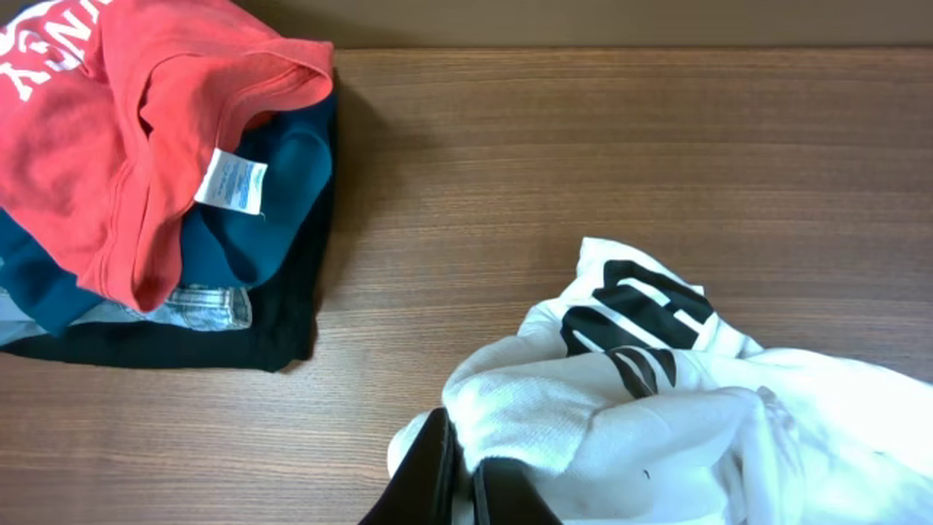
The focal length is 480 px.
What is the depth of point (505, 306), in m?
0.38
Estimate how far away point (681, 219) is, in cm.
39.2
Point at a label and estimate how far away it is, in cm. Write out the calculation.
Position in the image: (231, 184)
Endpoints: (226, 207), (241, 158)
Apparent size = sqrt((241 - 226)^2 + (207 - 158)^2) = 51 px
Actual size: about 3.2 cm
Distance = focal length * actual size / apparent size = 480 * 3.2 / 51 = 30.1 cm
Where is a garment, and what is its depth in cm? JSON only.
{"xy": [150, 75], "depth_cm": 26.6}
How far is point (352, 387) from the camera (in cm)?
37.3
